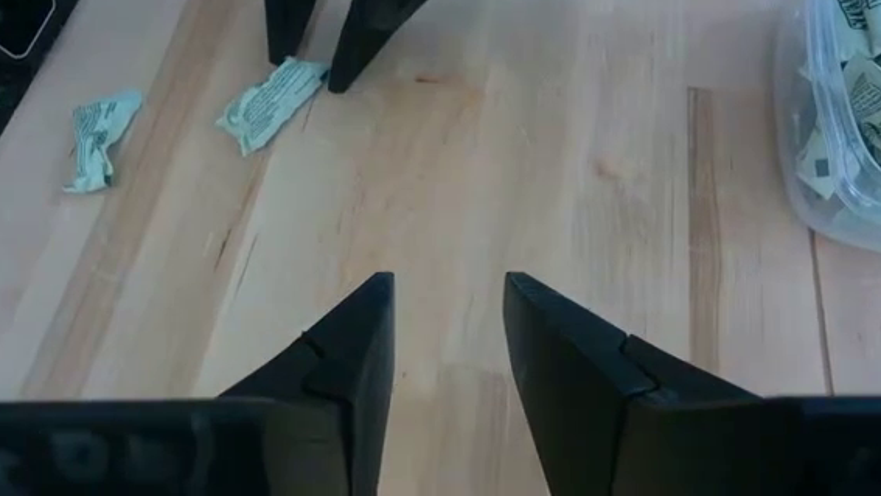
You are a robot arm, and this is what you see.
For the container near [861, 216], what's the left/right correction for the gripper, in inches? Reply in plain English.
The lateral move that lines the hand up with the container near [861, 216] is 5.2 inches to the right.
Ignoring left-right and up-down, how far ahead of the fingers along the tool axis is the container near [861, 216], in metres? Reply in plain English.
In the pointing direction, the distance still to close between the jaws and the container near [861, 216] is 0.055 metres.
